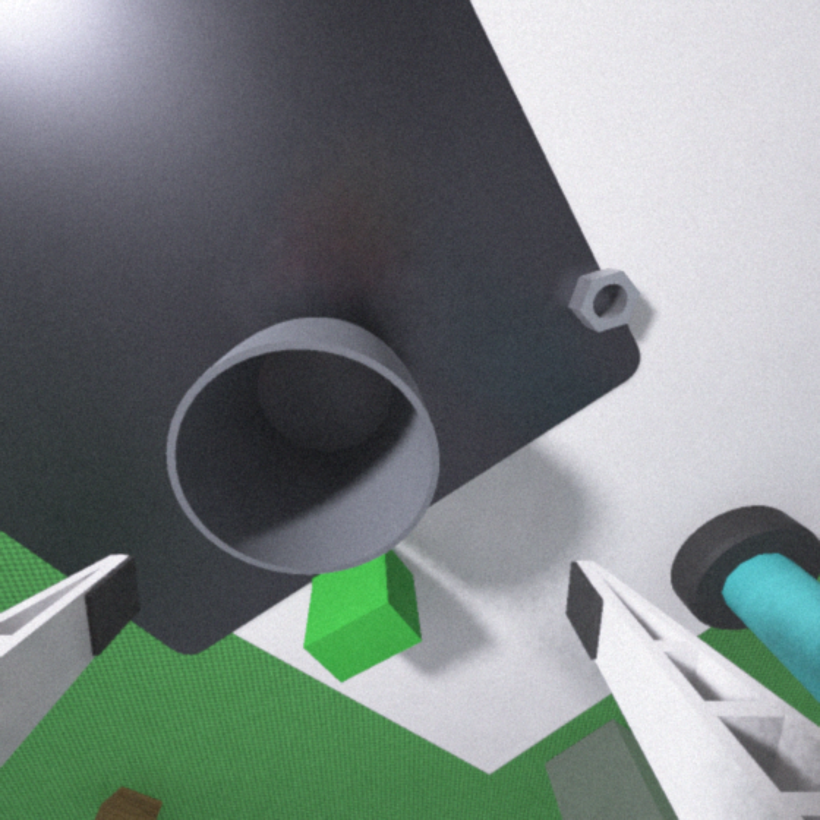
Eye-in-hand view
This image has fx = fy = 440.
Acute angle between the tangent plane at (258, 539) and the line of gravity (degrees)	1
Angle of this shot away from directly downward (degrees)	24
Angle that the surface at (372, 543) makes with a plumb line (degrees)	1
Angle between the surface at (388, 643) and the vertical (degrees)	90
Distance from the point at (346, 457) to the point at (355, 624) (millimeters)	86
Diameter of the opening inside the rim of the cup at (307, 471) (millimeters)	85
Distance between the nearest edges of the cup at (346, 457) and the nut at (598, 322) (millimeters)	89
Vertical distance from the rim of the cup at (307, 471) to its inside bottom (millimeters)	76
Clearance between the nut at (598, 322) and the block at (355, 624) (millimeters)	166
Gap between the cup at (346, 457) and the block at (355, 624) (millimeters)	59
